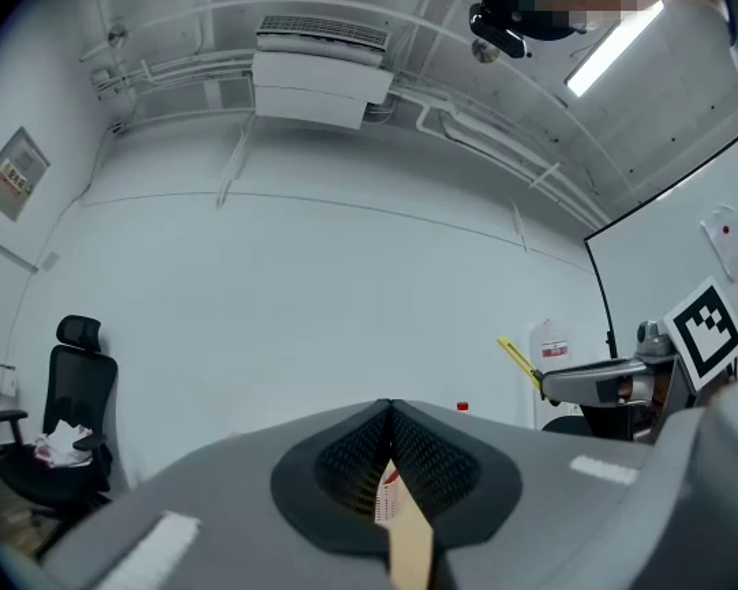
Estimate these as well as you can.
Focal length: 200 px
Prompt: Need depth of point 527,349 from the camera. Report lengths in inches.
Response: 50.7 in

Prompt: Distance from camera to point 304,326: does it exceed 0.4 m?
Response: yes

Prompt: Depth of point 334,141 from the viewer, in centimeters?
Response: 152.4 cm

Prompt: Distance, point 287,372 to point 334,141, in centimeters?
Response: 178.6 cm

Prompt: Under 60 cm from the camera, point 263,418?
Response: no

